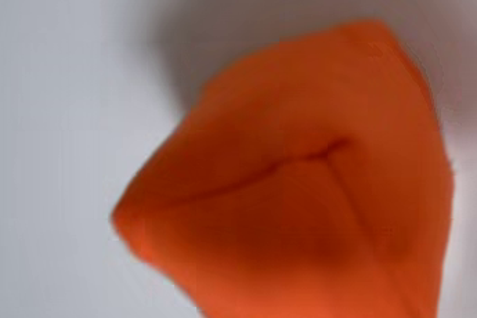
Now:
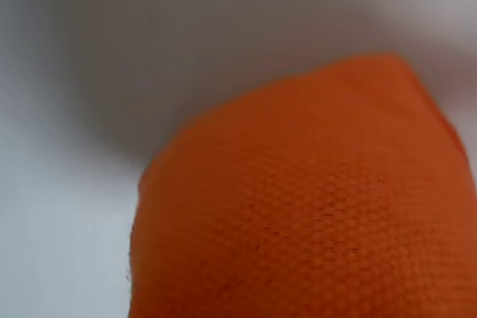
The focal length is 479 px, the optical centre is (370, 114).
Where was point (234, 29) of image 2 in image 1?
[353, 8]
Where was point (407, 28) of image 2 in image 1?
out of view
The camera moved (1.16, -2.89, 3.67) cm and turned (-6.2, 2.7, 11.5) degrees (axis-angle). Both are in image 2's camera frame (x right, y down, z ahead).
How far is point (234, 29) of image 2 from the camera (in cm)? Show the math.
Same point in image 1: (353, 8)
Lens distortion: small
Corrected for the turn = (353, 8) rotated by (6.2, -2.7, -11.5) degrees = (303, -40)
Parallax in x = 303 - 234 = 69 px
Pixels from centre = 303 - 370 = -67 px
Depth = (focal length · move right - pixels from centre · move ahead) / parallax = (479 · 1.16 - (-67) · 3.67) / 69 = (555.64 - (-245.89)) / 69 = 801.53 / 69 = 11.6 cm
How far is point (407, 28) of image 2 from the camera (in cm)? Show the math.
Same point in image 1: out of view, so can't triangulate
Estimated depth ≈ 12.2 cm
